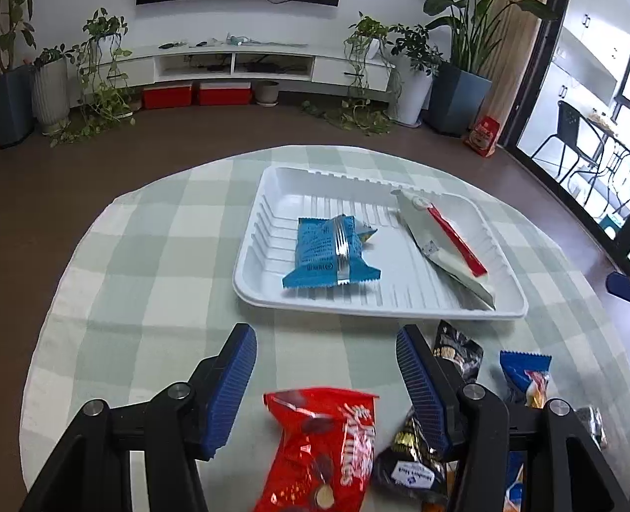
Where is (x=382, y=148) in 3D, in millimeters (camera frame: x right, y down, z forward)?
(414, -661, 1774)

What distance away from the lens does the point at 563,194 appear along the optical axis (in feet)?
6.322

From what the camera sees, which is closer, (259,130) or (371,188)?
(371,188)

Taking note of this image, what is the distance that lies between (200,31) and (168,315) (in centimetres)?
213.5

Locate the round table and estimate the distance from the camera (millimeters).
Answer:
[146, 243], 286 millimeters

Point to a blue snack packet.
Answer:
[327, 253]

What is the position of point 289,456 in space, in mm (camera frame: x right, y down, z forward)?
(-16, 118, 152)

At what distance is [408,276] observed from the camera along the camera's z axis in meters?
0.309

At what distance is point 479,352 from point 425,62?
2248mm

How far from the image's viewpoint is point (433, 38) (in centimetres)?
185.2

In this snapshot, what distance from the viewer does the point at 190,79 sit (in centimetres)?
160.9

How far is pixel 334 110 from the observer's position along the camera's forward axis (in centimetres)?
200.7

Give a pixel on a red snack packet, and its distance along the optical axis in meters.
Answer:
(315, 471), 0.142 meters

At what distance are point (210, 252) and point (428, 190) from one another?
28.8cm

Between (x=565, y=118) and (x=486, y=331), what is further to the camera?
(x=565, y=118)

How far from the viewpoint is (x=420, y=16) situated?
175.1 centimetres

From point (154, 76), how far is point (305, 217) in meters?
1.831

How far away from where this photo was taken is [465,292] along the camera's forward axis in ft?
0.988

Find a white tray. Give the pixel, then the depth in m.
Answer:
(384,308), 0.240 m

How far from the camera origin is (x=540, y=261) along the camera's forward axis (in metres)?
0.379

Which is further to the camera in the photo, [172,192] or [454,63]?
[454,63]
